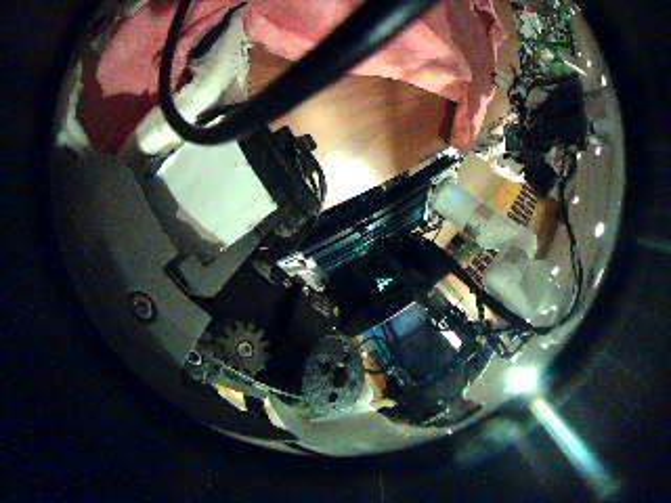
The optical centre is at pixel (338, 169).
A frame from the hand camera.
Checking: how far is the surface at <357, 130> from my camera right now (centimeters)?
about 16.3 centimeters
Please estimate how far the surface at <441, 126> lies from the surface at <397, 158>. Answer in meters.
about 0.099 meters
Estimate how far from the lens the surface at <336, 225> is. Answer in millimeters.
about 321 millimeters
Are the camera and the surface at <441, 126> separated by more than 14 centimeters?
yes
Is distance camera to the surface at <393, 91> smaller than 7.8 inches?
yes
